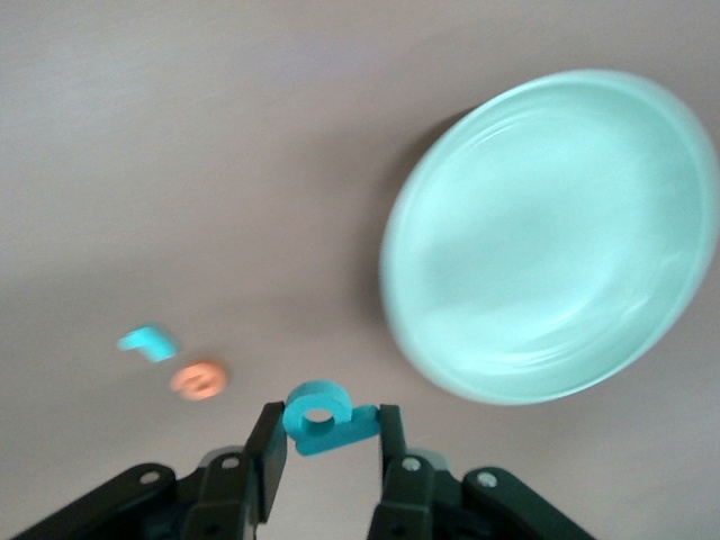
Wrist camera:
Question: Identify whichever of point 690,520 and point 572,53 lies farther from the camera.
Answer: Point 690,520

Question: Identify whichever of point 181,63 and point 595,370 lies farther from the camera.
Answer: Point 595,370

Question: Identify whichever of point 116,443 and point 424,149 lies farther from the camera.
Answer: Point 116,443

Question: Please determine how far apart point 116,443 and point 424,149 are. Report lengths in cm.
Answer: 27.8 cm

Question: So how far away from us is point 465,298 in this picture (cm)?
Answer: 27.8 cm

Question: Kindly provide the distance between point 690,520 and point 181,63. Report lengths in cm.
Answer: 53.6 cm

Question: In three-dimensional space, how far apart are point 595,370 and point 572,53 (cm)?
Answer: 19.9 cm

